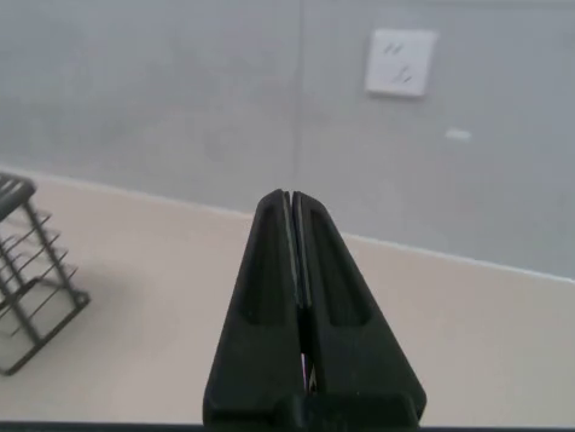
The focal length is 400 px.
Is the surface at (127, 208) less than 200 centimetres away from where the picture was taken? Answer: Yes
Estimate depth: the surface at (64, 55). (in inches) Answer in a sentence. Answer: The depth of the surface at (64, 55) is 29.3 inches.
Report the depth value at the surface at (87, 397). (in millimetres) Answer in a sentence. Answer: Along the camera's viewing axis, the surface at (87, 397) is 497 millimetres out.
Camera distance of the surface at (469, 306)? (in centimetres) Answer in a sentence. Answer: The camera sees the surface at (469, 306) at a depth of 67.3 centimetres.
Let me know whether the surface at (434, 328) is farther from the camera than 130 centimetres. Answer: No
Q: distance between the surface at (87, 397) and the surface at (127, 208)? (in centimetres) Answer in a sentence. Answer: The surface at (127, 208) lies at a distance from the surface at (87, 397) of about 46.7 centimetres.
